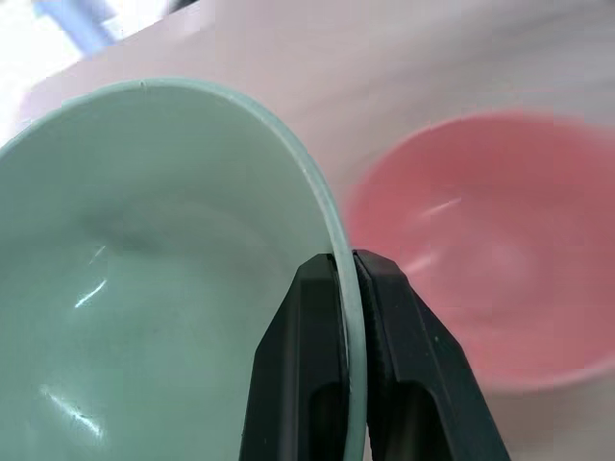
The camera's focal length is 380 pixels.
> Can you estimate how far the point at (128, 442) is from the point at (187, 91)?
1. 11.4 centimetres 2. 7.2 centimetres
1.
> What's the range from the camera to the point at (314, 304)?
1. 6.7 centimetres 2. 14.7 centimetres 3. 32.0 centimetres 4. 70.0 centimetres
1.
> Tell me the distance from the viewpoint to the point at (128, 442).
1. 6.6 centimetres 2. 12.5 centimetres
2.
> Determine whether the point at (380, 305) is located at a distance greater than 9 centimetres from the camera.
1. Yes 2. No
2.
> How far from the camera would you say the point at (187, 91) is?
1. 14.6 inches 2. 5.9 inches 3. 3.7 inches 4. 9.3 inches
3.
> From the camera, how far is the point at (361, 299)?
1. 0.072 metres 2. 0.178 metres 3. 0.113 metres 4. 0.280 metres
1.
